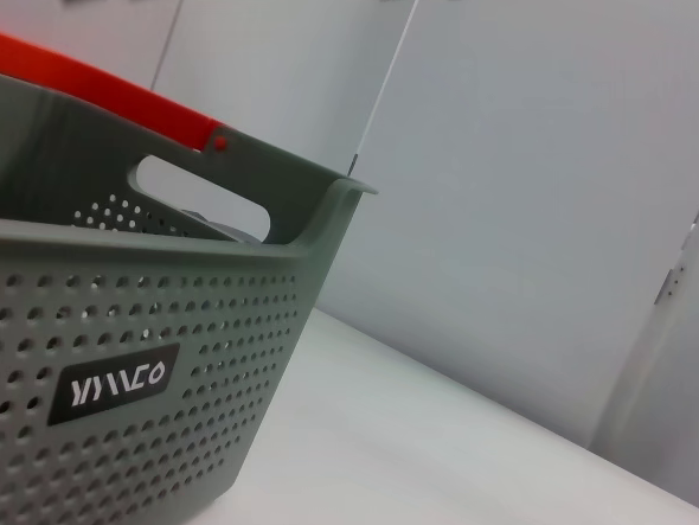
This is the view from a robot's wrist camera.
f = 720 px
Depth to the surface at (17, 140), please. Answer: 0.467 meters.
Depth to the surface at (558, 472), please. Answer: 0.675 meters.
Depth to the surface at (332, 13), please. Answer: 0.753 meters.
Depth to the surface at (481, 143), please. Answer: 0.867 meters.
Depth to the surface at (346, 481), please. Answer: 0.481 meters.
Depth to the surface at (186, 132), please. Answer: 0.464 meters.
